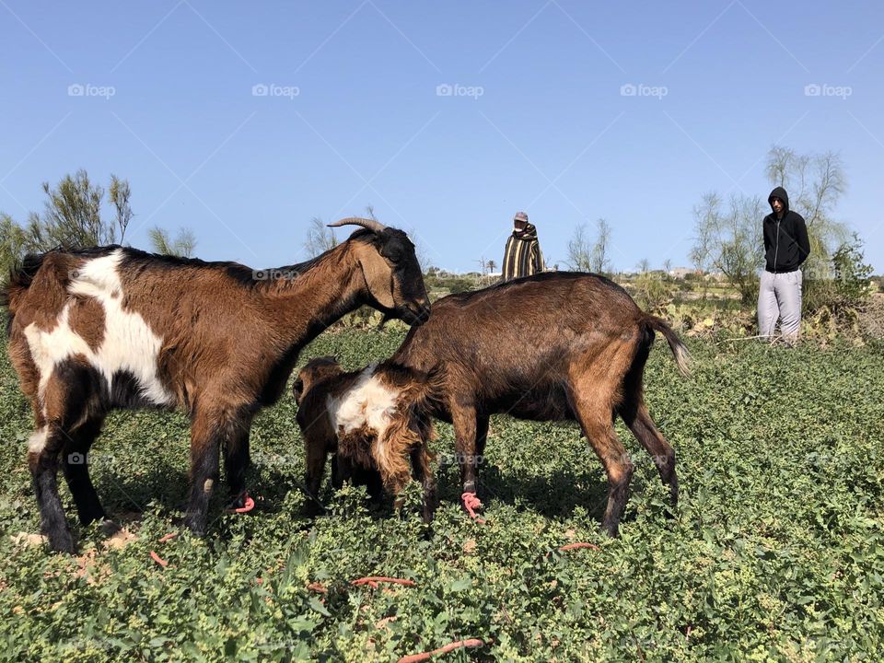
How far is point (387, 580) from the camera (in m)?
4.230
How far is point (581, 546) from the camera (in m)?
4.688
